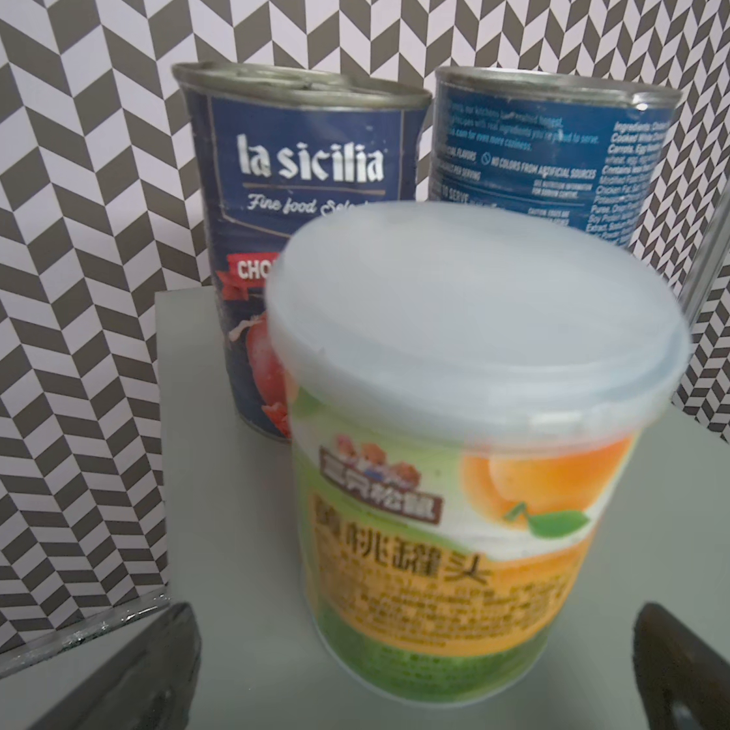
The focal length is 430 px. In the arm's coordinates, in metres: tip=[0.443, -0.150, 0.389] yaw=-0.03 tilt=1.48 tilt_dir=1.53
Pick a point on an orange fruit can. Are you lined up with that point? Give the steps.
Orange fruit can: at (466, 455)
Going straight down, the gripper lands at: (406, 628)
Gap right in the picture ≈ 0.006 m
Gap up in the picture ≈ -0.008 m (as if seen from straight overhead; perspective puts the point's pixel above the landing spot)
Picture right, in the arm's axes = (cos(yaw), sin(yaw)) = (cos(-0.03), sin(-0.03)) = (1.000, -0.030)
Picture up, in the arm's axes = (-sin(yaw), cos(yaw)) = (0.030, 1.000)
Move = gap right × picture right + gap up × picture up = 0.006 × (1.000, -0.030) + (-0.008) × (0.030, 1.000) = (0.006, -0.008) m
Target = tip + move = (0.443, -0.150) + (0.006, -0.008) = (0.449, -0.158) m
Distance to move = √(0.006² + (-0.008)²) = 0.010 m
Lined up (within 0.02 m)? 0.010 < 0.02, so yes
